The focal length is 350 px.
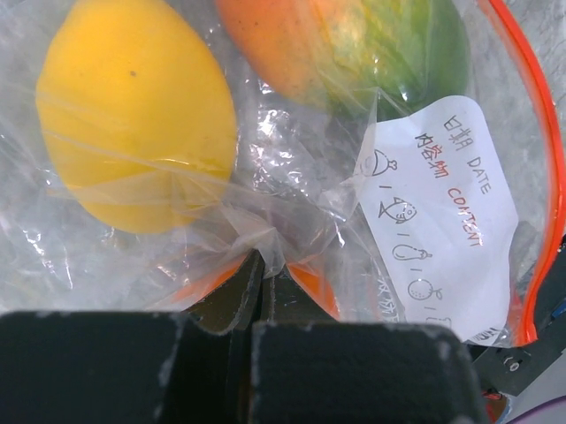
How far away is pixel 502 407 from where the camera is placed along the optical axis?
0.367 meters

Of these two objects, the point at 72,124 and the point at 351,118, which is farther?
the point at 351,118

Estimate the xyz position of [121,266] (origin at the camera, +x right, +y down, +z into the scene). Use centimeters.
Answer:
(-8.9, 2.9, 19.1)

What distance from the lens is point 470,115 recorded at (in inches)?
4.55

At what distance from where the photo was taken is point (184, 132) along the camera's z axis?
0.145m

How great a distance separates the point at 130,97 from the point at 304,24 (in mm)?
78

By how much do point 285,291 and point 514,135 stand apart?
206 mm

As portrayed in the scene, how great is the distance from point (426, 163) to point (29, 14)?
0.531ft

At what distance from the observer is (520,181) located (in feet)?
0.776

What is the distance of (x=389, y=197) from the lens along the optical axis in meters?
0.126

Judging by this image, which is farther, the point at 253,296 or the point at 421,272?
the point at 421,272

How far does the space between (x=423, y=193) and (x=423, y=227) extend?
0.042ft

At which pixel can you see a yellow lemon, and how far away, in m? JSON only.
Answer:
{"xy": [133, 124], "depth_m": 0.136}

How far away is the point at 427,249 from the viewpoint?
5.04 inches

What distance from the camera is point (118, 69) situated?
0.428ft

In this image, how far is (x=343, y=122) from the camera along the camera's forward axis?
165mm

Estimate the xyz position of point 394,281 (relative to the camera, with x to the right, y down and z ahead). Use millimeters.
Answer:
(44, 26, 135)

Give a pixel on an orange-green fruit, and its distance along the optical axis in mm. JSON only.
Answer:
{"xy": [353, 44], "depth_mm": 148}

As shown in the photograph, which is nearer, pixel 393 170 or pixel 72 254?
pixel 393 170
